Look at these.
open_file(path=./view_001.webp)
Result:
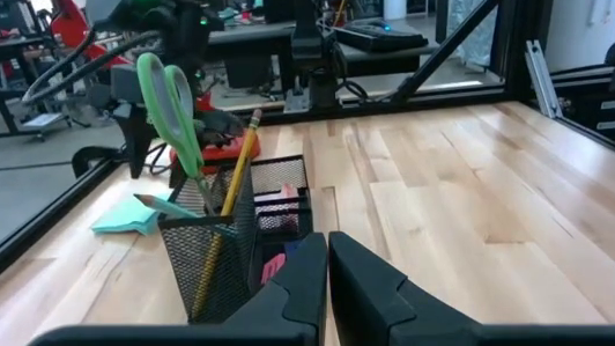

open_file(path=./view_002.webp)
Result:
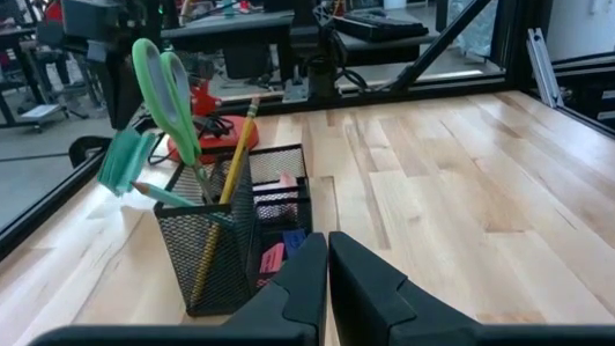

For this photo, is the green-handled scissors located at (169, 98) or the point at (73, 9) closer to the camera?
Of the point at (73, 9) and the green-handled scissors located at (169, 98), the one nearer the lens is the green-handled scissors located at (169, 98).
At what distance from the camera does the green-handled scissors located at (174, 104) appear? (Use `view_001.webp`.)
The range from the camera to the green-handled scissors located at (174, 104) is 29.6 cm.
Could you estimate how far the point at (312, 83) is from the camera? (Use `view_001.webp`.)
The depth of the point at (312, 83) is 72.9 cm.
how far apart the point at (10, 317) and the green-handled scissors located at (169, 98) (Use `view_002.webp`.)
The real-world distance between the point at (10, 317) and the green-handled scissors located at (169, 98) is approximately 23.7 cm.
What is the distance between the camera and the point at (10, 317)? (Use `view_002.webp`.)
From where the picture was taken, the point at (10, 317) is about 30.9 cm away.
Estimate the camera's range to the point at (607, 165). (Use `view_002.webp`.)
The z-distance from the camera to the point at (607, 165) is 44.1 cm.
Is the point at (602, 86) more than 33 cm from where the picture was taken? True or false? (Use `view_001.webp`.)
True
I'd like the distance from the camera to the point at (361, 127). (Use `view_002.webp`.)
The distance from the camera to the point at (361, 127) is 60.1 cm.
